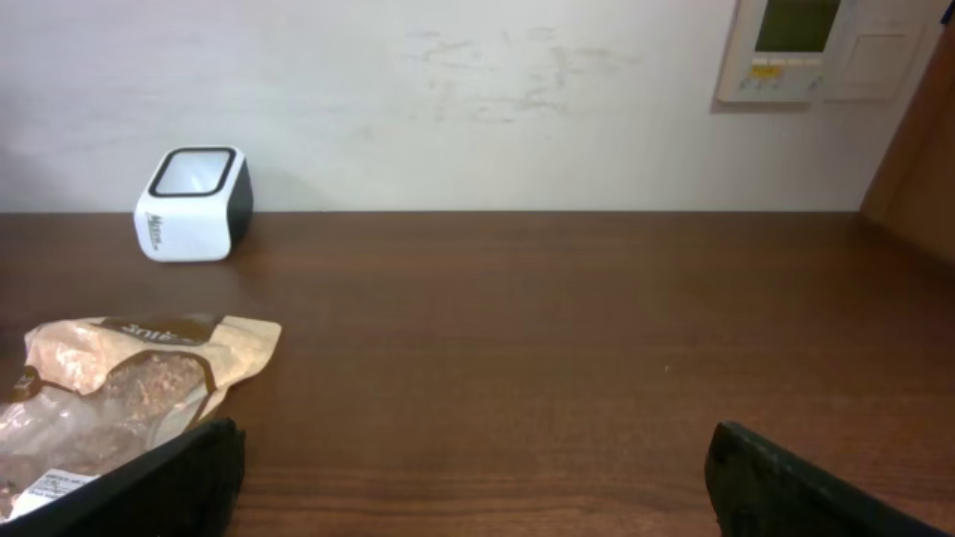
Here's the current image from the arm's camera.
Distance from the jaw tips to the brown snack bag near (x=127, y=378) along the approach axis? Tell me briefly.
The axial distance from the jaws to the brown snack bag near (x=127, y=378) is 0.170 metres.
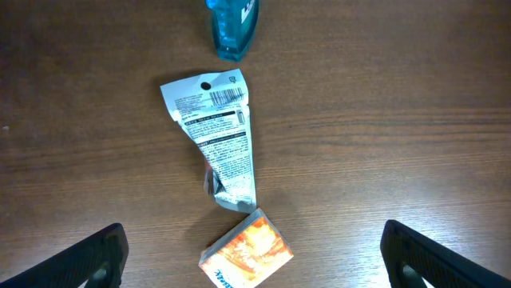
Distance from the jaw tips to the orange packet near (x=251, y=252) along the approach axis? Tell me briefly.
The axial distance from the jaws to the orange packet near (x=251, y=252) is 0.096 metres.
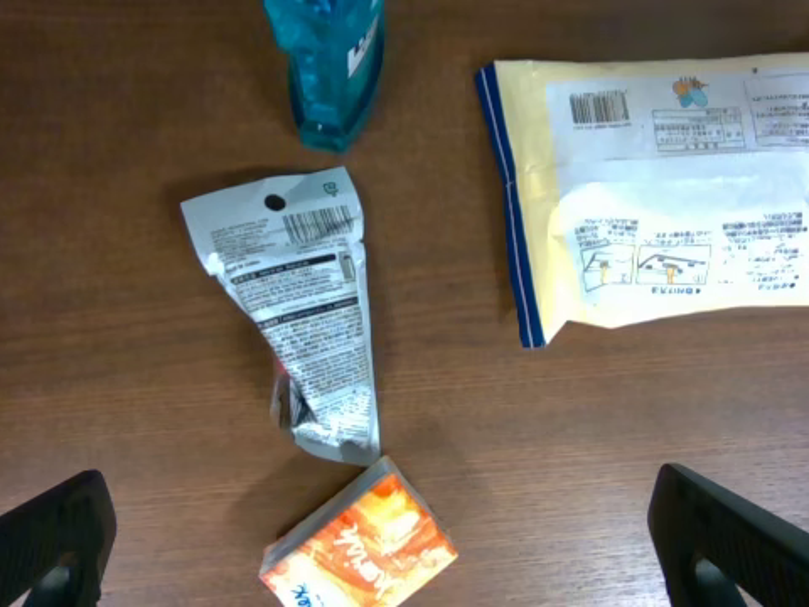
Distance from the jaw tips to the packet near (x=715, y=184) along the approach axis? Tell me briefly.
The axial distance from the jaws to the packet near (x=715, y=184) is 0.172 metres.
